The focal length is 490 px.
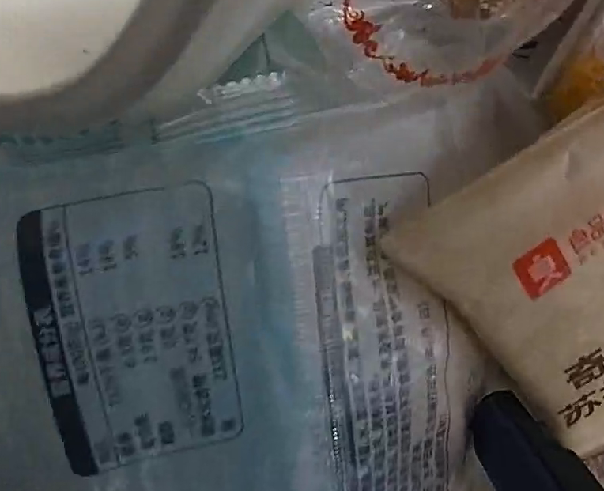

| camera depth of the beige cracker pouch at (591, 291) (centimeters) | 9.7 |
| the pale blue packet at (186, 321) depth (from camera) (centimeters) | 8.6 |
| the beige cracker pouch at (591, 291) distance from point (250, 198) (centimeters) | 7.8 |
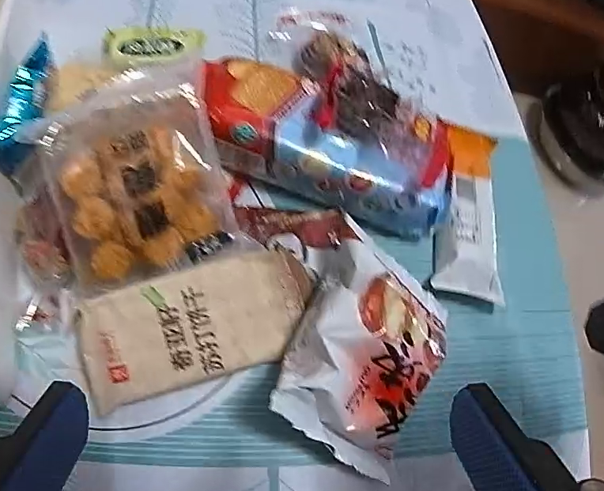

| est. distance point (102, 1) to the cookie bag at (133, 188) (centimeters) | 22.1 |
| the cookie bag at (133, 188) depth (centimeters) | 23.4 |
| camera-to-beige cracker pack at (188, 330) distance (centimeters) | 24.0 |
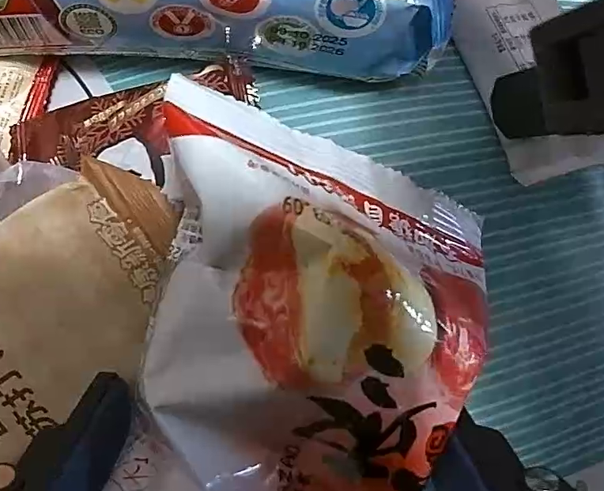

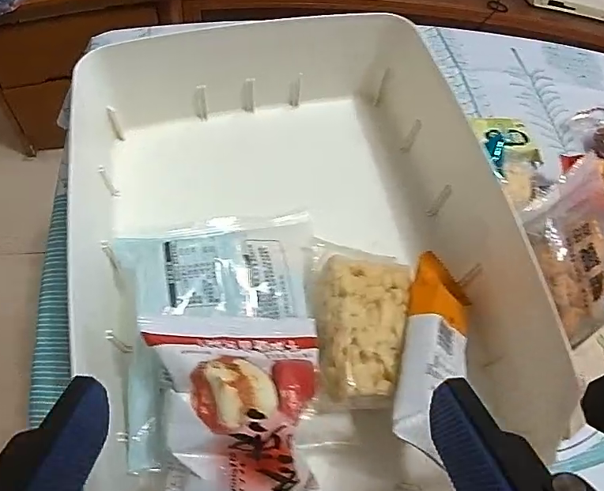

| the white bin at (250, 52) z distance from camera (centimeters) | 34.1 |
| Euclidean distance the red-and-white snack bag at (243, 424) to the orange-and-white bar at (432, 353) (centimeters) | 10.9 |
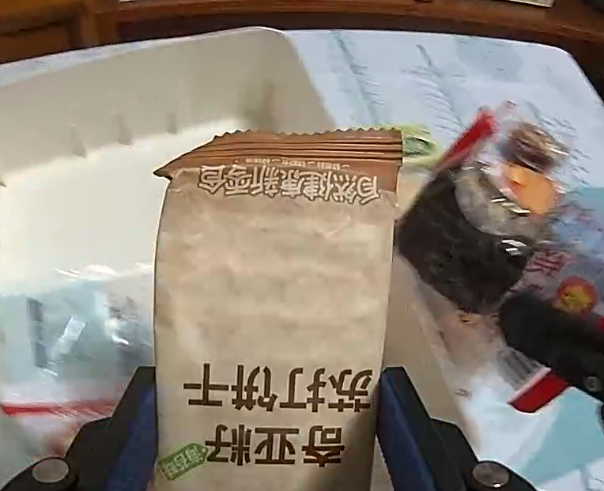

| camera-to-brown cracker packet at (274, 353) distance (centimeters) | 12.2 |
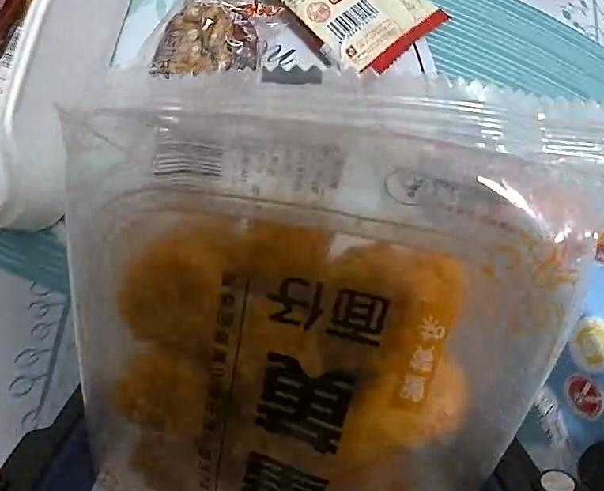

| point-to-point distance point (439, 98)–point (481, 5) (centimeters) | 16.9 |
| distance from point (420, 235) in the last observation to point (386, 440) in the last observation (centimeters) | 3.4 |
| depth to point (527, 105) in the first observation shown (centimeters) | 11.4 |
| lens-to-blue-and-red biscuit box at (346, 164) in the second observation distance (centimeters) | 27.0 |
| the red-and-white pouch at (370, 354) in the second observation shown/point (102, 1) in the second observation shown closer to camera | red-and-white pouch at (370, 354) in the second observation shown |
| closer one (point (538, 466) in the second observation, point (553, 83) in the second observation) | point (538, 466) in the second observation |
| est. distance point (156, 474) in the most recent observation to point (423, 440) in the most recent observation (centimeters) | 5.1 |
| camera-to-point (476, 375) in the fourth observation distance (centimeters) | 29.4 |
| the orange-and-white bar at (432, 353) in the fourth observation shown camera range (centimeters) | 25.6 |
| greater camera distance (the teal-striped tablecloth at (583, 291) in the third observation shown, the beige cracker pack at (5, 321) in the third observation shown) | teal-striped tablecloth |
